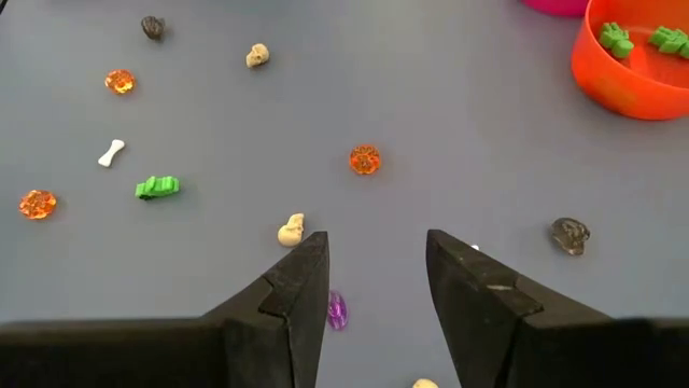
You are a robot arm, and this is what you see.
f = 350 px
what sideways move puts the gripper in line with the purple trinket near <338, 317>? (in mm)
left 13
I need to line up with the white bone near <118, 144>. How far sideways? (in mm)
left 201
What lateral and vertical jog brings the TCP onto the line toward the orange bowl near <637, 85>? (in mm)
right 188, then up 41
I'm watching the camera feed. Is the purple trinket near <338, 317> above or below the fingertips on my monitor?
below
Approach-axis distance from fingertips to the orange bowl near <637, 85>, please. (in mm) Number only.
148
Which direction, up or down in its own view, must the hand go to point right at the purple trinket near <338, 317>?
down
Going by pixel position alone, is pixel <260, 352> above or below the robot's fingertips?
below
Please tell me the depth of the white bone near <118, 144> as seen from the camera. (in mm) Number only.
296
